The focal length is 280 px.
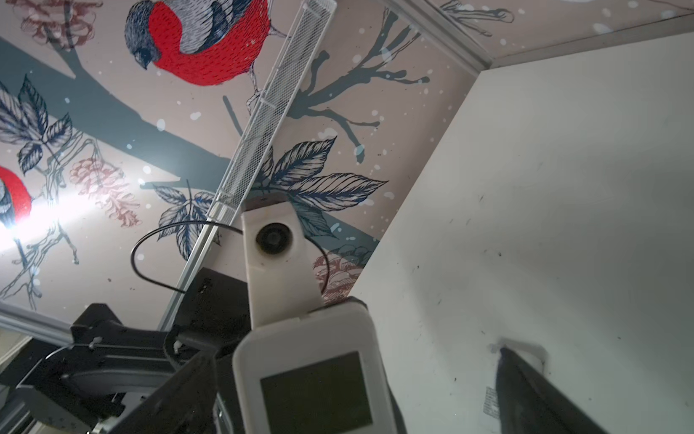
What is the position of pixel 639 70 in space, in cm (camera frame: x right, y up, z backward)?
(29.9, 14.0, -27.0)

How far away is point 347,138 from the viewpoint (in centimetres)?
66.0

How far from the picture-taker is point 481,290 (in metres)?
0.34

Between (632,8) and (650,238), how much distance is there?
0.888 feet

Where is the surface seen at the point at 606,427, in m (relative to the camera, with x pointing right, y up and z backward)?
(0.180, -0.137, -0.197)

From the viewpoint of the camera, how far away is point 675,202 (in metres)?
0.21

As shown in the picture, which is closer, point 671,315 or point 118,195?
point 671,315

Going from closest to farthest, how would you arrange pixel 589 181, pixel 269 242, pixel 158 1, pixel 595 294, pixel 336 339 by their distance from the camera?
pixel 336 339, pixel 269 242, pixel 595 294, pixel 589 181, pixel 158 1

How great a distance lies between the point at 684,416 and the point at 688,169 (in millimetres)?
163

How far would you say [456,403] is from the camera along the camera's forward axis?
314 mm

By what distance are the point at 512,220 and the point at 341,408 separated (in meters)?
0.32

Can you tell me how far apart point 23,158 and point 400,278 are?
0.83 meters

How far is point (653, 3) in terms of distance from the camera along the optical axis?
0.921 ft

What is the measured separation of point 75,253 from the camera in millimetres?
707

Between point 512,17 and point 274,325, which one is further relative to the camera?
point 512,17

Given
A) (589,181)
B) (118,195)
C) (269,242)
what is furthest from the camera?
(118,195)

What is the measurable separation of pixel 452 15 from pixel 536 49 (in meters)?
0.17

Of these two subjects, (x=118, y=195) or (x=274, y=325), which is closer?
(x=274, y=325)

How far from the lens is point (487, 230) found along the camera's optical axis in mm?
375

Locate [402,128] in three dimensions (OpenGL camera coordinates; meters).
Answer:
(0.132, 0.198, -0.659)

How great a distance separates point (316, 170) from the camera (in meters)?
0.68

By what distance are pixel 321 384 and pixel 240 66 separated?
2.100ft

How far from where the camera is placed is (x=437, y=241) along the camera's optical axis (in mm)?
467
